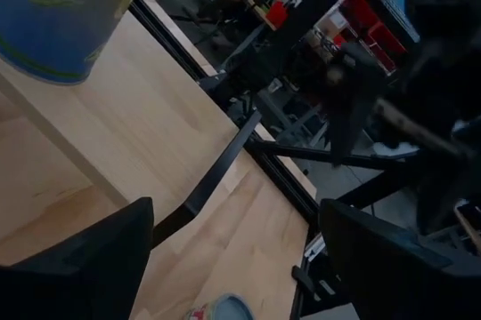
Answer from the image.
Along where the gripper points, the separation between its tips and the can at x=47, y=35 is 84 mm.
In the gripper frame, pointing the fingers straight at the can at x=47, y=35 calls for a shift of 107 mm to the left and 69 mm up.
